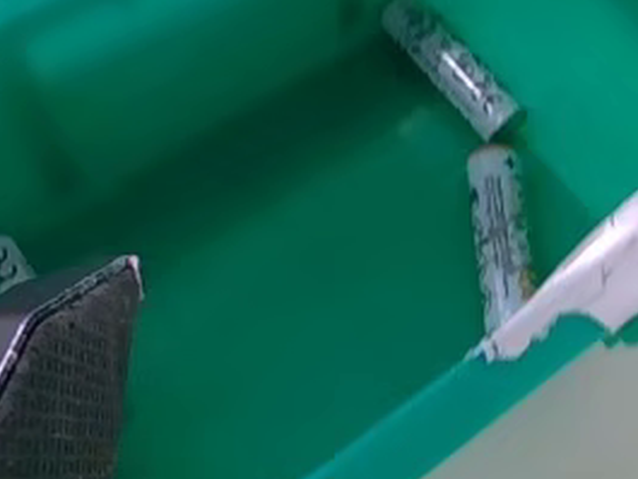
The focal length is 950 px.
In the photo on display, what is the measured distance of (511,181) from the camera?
0.24m

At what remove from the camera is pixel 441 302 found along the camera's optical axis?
23.4 centimetres

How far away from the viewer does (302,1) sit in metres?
0.24

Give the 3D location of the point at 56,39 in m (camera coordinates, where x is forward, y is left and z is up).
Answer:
(0.193, 0.054, 0.041)

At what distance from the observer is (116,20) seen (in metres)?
0.20

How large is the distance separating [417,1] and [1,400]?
0.21 m

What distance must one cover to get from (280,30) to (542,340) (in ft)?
0.37

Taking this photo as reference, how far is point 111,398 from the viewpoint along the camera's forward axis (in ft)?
0.30

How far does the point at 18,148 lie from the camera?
209mm

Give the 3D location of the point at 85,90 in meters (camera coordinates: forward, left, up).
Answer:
(0.209, 0.051, 0.033)

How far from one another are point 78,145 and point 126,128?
0.01 meters

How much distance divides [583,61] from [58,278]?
160 millimetres

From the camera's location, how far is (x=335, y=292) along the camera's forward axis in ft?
0.77

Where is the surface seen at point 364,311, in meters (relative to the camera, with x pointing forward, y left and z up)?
(0.231, -0.011, -0.018)

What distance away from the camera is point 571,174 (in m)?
0.24

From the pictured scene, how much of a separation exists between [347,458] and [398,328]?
8.0 centimetres

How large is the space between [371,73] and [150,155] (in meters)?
0.07

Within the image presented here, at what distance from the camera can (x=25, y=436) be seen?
0.231 feet
